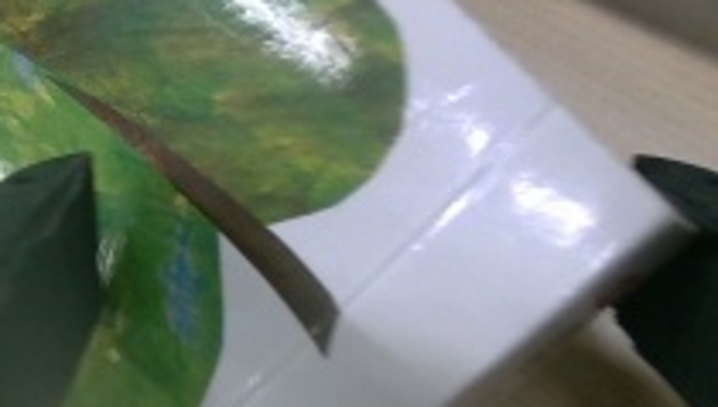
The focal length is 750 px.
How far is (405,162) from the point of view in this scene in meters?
0.077

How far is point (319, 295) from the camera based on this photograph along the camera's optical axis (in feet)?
0.258

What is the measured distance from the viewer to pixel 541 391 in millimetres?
126

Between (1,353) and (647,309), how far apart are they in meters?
0.071

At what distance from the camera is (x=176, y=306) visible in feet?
0.309

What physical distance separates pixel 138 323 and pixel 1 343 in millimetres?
28

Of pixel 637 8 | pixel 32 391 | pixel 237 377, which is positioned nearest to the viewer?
pixel 32 391

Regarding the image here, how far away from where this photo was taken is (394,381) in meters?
0.076

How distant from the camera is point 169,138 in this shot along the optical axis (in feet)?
0.319

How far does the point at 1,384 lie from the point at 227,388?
34 mm

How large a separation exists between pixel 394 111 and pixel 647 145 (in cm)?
7.7

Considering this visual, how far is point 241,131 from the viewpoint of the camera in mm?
94

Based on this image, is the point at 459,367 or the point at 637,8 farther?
the point at 637,8

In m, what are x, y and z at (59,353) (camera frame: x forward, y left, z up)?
(0.075, 0.031, -0.015)

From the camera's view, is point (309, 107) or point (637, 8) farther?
point (637, 8)

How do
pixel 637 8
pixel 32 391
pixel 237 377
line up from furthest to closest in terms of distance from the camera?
pixel 637 8, pixel 237 377, pixel 32 391

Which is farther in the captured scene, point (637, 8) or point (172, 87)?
point (637, 8)

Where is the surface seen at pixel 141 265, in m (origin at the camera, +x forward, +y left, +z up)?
(0.091, 0.027, -0.008)

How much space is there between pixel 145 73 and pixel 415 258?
0.048 metres

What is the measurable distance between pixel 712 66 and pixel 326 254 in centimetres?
9.8

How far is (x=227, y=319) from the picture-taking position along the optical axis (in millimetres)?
92

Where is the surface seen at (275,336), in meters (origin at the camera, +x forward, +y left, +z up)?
(0.081, 0.009, -0.014)

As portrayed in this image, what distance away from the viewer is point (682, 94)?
0.462 feet
